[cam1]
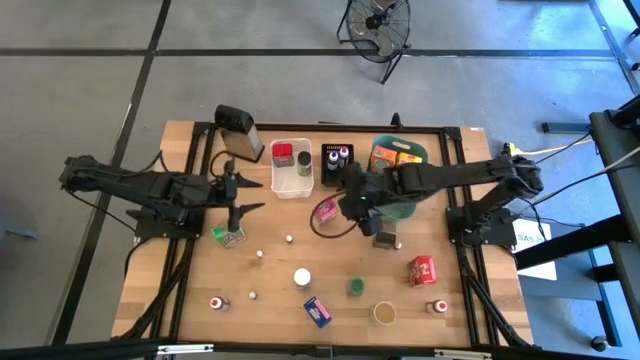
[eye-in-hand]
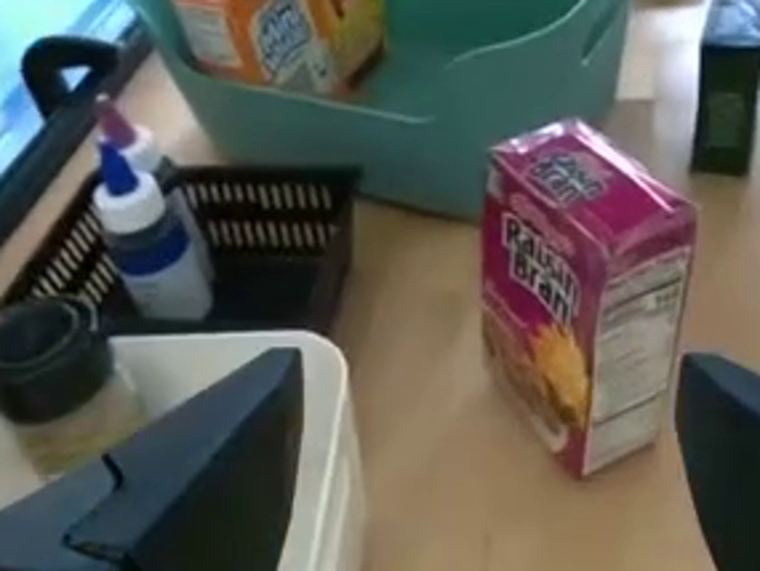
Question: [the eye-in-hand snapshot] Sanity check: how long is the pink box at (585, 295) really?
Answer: About 133 millimeters

